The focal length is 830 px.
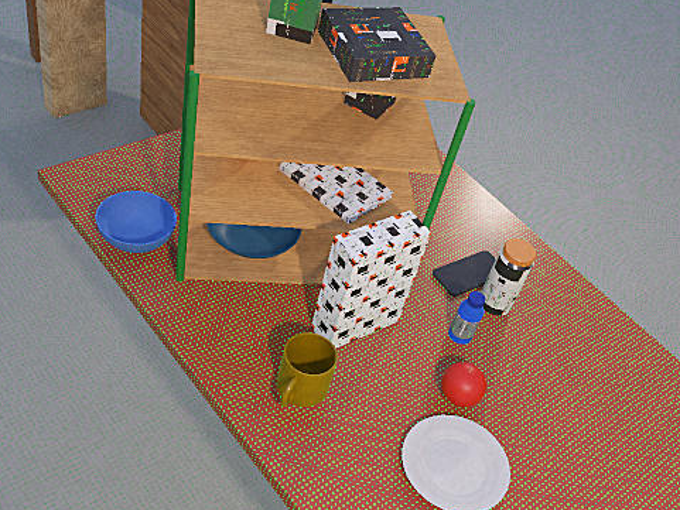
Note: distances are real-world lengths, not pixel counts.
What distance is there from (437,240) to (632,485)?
0.606 meters

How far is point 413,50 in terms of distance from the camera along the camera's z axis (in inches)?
50.04

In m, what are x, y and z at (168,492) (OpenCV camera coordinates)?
(-0.443, 0.616, 2.141)

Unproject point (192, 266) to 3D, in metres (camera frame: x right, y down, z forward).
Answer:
(-0.266, 0.021, 1.513)

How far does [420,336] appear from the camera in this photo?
4.932 feet

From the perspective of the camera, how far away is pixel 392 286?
55.47 inches

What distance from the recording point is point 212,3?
4.367 ft

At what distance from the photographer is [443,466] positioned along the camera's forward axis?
1.313m

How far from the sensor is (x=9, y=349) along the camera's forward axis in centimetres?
235.7

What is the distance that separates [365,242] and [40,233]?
1696 millimetres

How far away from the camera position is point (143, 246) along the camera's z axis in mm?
1466

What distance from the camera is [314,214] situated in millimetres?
1460

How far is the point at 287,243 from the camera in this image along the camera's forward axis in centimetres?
157.4

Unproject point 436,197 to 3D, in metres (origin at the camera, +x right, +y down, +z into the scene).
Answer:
(0.163, -0.098, 1.408)

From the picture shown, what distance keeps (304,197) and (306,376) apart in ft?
1.156

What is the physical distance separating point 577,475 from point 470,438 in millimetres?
190
